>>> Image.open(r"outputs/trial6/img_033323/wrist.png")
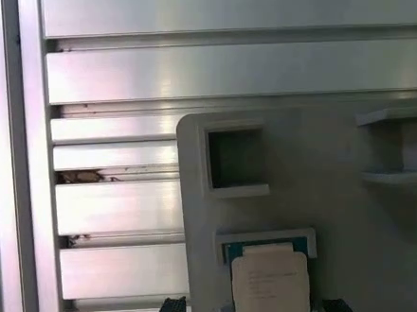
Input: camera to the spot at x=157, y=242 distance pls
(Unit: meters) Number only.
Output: 0.231
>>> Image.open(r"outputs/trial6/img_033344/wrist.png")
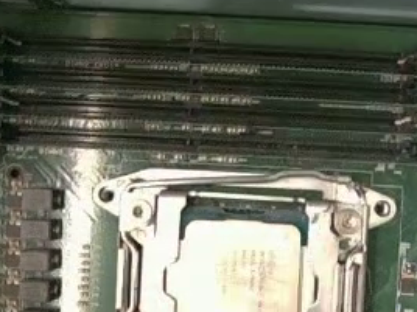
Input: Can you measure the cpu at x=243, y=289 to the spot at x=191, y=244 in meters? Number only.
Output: 0.023
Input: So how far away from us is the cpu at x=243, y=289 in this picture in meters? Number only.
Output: 0.203
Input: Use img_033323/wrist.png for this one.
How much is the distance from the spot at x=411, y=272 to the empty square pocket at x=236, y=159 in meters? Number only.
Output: 0.129
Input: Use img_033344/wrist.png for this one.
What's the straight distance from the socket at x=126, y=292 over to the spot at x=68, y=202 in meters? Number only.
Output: 0.037
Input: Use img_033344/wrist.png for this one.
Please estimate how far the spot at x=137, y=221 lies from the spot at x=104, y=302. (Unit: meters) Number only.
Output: 0.032
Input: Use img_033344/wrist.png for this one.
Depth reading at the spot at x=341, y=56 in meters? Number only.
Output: 0.212
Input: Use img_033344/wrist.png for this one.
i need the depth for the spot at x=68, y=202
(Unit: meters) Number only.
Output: 0.218
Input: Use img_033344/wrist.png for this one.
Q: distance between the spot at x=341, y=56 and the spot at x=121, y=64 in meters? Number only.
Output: 0.075
